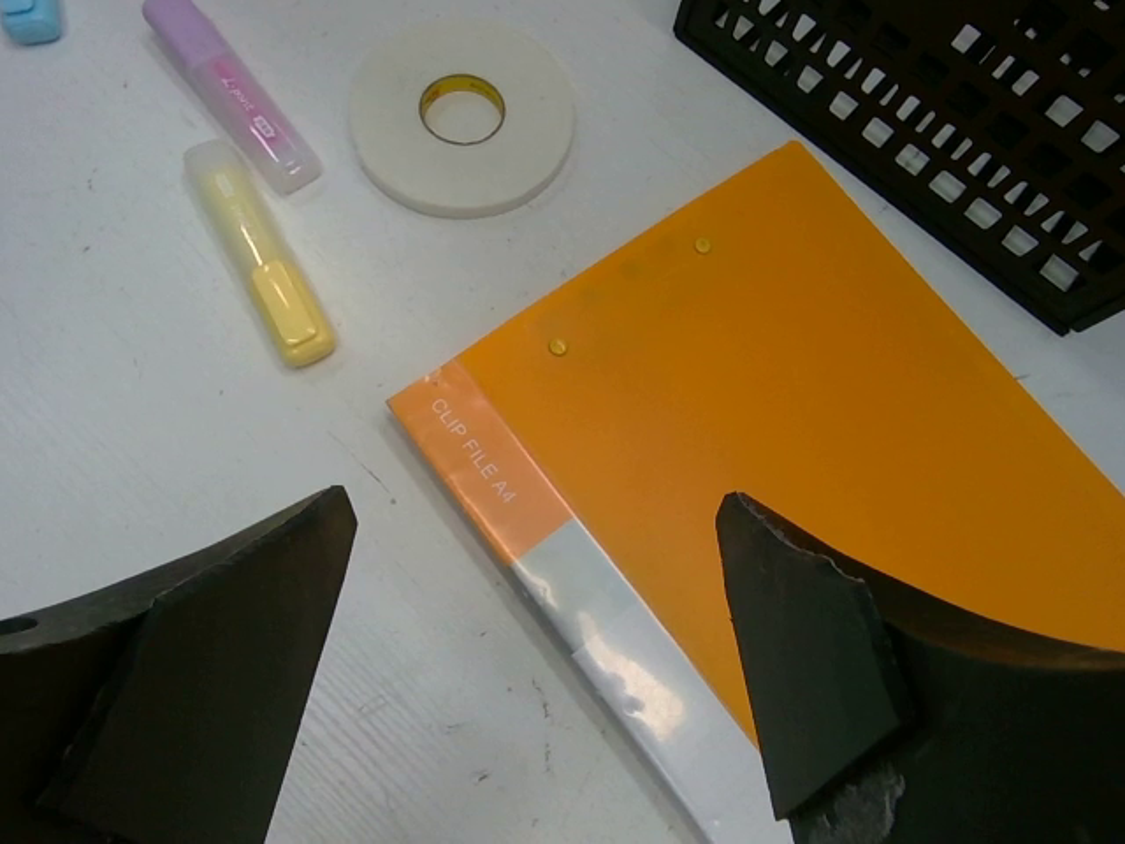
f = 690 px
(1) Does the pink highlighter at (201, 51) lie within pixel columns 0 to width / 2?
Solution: Yes
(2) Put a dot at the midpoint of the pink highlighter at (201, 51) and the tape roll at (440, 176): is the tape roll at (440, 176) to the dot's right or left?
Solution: Right
